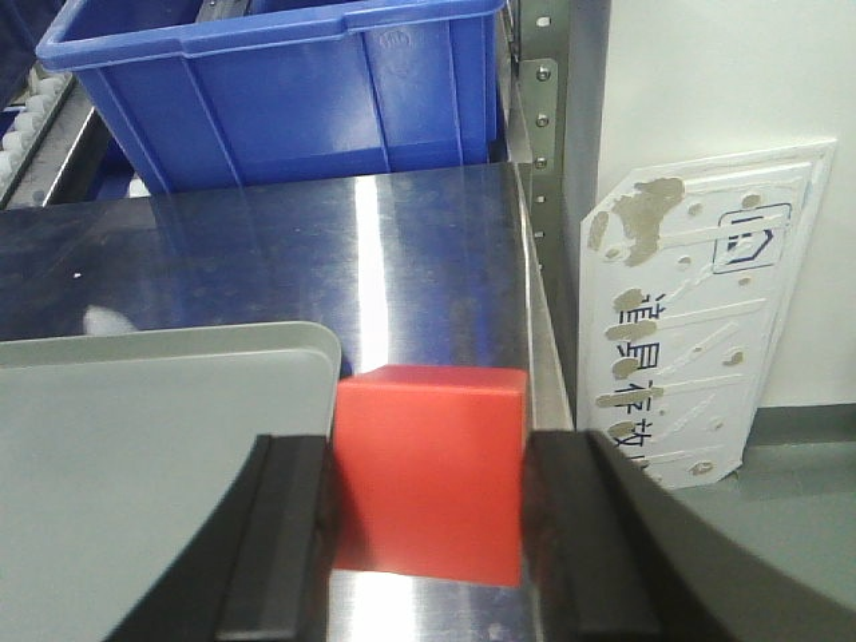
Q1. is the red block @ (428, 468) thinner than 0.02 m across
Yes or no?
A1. no

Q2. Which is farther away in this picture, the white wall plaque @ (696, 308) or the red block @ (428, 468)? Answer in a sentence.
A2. Of the two, the white wall plaque @ (696, 308) and the red block @ (428, 468), the farther is the white wall plaque.

